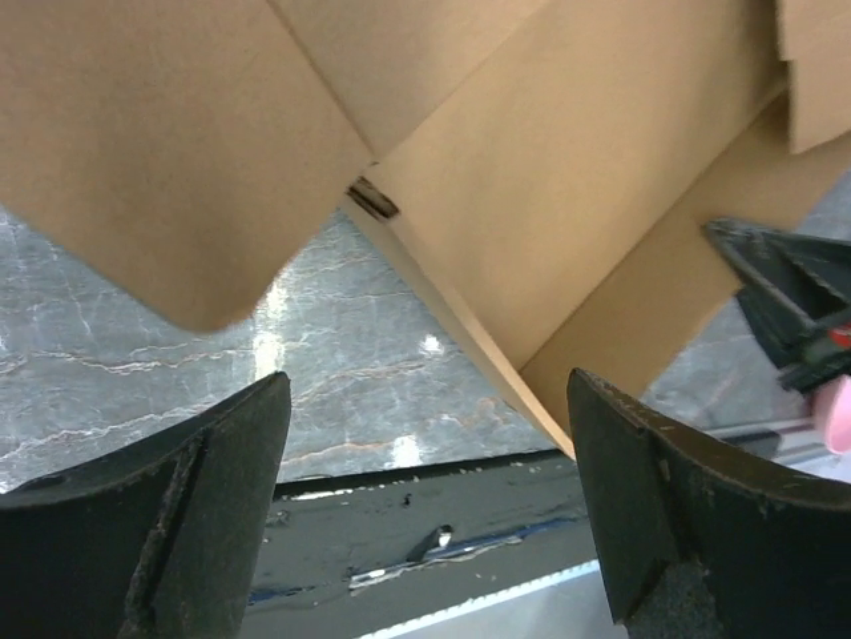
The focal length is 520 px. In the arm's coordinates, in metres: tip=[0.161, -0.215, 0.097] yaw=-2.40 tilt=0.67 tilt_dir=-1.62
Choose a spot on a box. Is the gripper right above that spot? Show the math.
Box: pixel (553, 145)
Where the gripper would land: (323, 288)
Offset right in the picture ~ 0.114 m
Offset up in the picture ~ 0.053 m
Picture right, in the arm's axes = (cos(yaw), sin(yaw)) = (cos(-2.40), sin(-2.40)) = (-0.737, -0.675)
Picture up, in the arm's axes = (-sin(yaw), cos(yaw)) = (0.675, -0.737)
Move = offset right * picture right + offset up * picture up = 0.114 * (-0.737, -0.675) + 0.053 * (0.675, -0.737) = (-0.048, -0.116) m
Target = tip + move = (0.161, -0.215) + (-0.048, -0.116) = (0.113, -0.331) m
Distance to move = sqrt((-0.048)**2 + (-0.116)**2) = 0.126 m
Lined up (within 0.02 m)? 0.126 >= 0.02, so no
